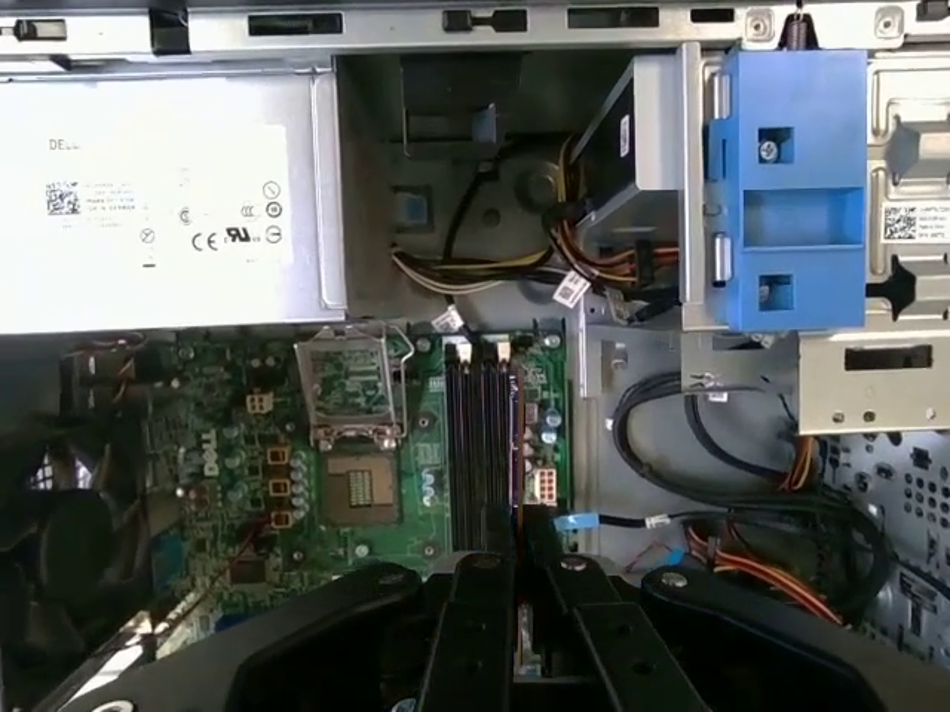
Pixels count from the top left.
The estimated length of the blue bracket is 0.081 m.
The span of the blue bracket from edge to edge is 0.044 m.
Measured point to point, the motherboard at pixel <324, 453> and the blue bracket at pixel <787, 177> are 0.259 m apart.
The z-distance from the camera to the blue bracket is 0.171 m.
